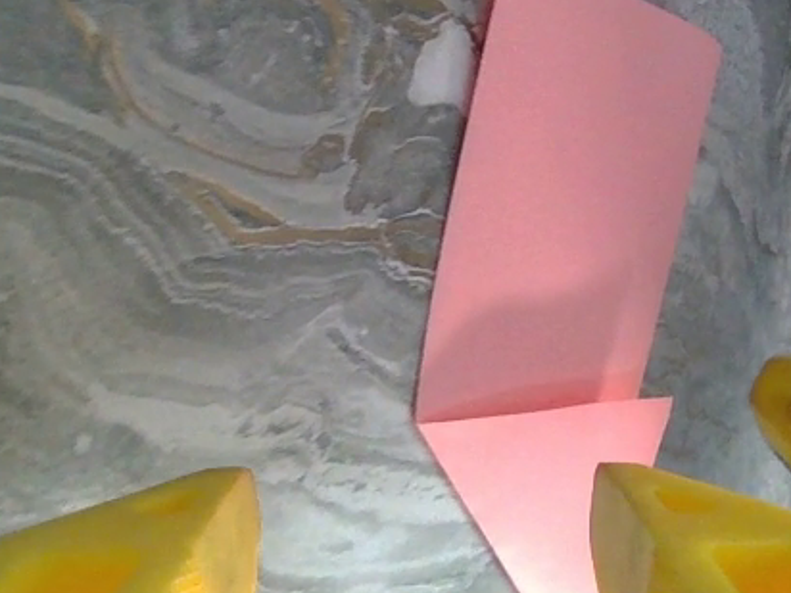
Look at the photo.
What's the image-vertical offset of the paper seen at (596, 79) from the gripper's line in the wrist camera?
Up 2.4 cm.
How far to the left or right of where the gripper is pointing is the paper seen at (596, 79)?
Right 4.3 cm.
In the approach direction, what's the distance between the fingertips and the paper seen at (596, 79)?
About 11.4 cm.
